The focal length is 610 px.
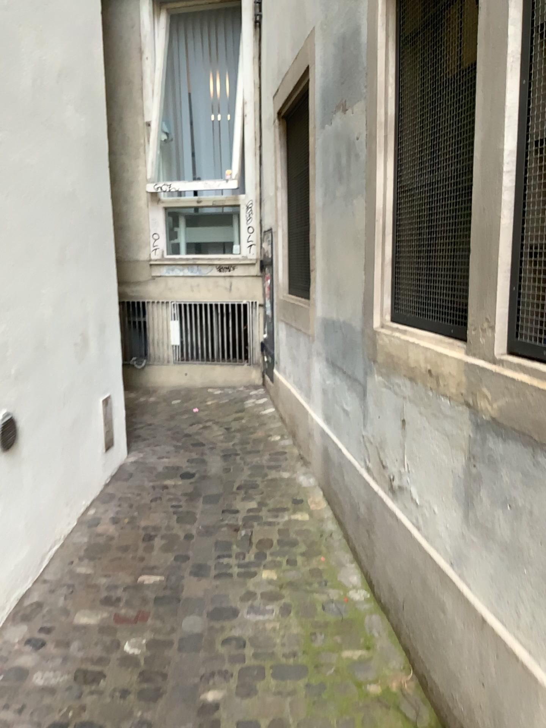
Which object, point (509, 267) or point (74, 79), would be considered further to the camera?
point (74, 79)

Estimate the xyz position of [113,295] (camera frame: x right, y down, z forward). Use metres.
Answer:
(-0.99, -0.38, 3.82)

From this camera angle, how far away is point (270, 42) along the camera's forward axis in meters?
4.45

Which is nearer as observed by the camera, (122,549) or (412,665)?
(412,665)

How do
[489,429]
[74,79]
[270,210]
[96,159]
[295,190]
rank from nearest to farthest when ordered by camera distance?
[489,429] → [74,79] → [96,159] → [295,190] → [270,210]

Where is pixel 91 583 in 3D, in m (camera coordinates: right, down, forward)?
(-0.74, 0.93, 2.50)

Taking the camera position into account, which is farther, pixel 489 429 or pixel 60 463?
pixel 60 463

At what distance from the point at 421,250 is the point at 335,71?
1.19 metres

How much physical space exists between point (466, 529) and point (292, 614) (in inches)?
38.1

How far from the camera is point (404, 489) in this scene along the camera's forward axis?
214cm

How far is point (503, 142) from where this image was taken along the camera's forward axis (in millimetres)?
1405

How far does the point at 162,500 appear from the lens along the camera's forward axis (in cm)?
325

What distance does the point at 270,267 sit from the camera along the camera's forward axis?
4727 millimetres

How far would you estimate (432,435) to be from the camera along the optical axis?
5.89ft

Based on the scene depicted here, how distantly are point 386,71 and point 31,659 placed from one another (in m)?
2.36

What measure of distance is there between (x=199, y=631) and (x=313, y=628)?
16.3 inches

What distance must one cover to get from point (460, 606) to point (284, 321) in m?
2.95

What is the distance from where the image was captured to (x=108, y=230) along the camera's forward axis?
3.62 metres

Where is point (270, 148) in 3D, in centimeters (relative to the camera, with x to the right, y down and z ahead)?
(-1, -154, 452)

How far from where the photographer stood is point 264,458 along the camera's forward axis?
3.85 metres

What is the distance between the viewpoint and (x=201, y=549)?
109 inches

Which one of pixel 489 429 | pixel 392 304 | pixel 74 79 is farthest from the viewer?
pixel 74 79

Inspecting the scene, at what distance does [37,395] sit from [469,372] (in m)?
1.82
